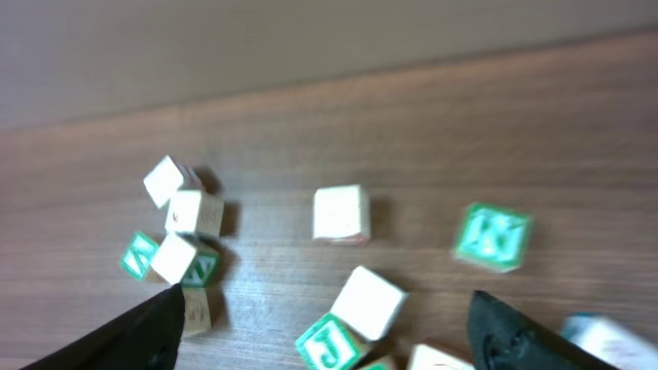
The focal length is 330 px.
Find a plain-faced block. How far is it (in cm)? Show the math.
Position in the image: (341, 201)
Endpoints: (341, 186), (341, 242)
Size in the image = 242 - 186 = 56 px
True size ~ 3.5 cm
Distance from the camera = focal length * true size / size in the image = 330 * 3.5 / 56 = 20.6 cm
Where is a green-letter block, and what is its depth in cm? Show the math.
Position in the image: (142, 247)
Endpoints: (130, 273), (150, 237)
Size in the image = sqrt((150 - 130)**2 + (273 - 237)**2) = 41 px
True size ~ 3.0 cm
Distance from the camera = focal length * true size / size in the image = 330 * 3.0 / 41 = 24.1 cm
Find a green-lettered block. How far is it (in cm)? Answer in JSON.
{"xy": [332, 349], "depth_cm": 18.7}
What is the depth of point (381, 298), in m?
0.188
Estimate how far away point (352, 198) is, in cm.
21.1
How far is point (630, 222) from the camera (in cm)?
18.6
